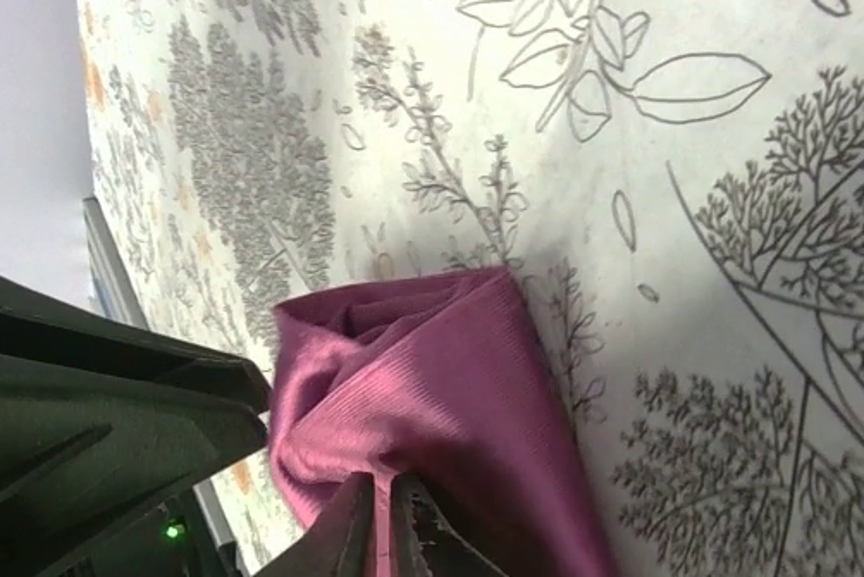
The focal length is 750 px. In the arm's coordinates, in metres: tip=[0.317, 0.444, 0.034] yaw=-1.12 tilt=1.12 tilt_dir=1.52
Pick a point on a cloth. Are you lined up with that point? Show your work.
Cloth: at (412, 386)
Going straight down, the gripper lands at: (478, 454)
Offset right in the image: about 0.020 m, ignoring height (the point only appears left of the landing spot because of the viewpoint)
Offset up in the image: about 0.029 m
Image right, in the arm's axes = (cos(yaw), sin(yaw)) = (cos(-1.12), sin(-1.12)) = (0.436, -0.900)
Image up, in the arm's axes = (-sin(yaw), cos(yaw)) = (0.900, 0.436)
Move = offset right * image right + offset up * image up = 0.020 * (0.436, -0.900) + 0.029 * (0.900, 0.436) = (0.035, -0.005) m
New position = tip + move = (0.317, 0.444) + (0.035, -0.005) = (0.352, 0.439) m
Distance to move = sqrt(0.035^2 + (-0.005)^2) = 0.035 m
Lined up (within 0.02 m)? 0.035 >= 0.02, so no
